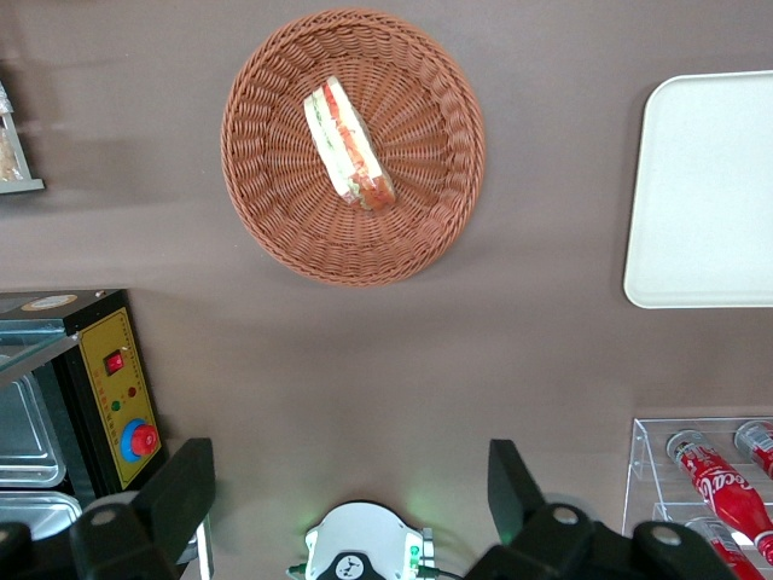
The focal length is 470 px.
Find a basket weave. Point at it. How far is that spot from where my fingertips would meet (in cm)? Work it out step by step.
Where the fingertips would meet: pixel (355, 446), depth ≈ 16.3 cm
Basket weave: pixel (412, 96), depth ≈ 52.9 cm
Ahead = object depth − fingertip depth = 52.9 − 16.3 = 36.6 cm
Right of the fingertips ≈ 3.8 cm
Down from the fingertips ≈ -27.9 cm
Distance = √(ahead² + right² + down²) = √(36.6² + 3.8² + (-27.9)²) = 46.2 cm
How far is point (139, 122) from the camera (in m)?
0.573
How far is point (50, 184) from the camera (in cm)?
60.9
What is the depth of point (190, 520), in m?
0.131
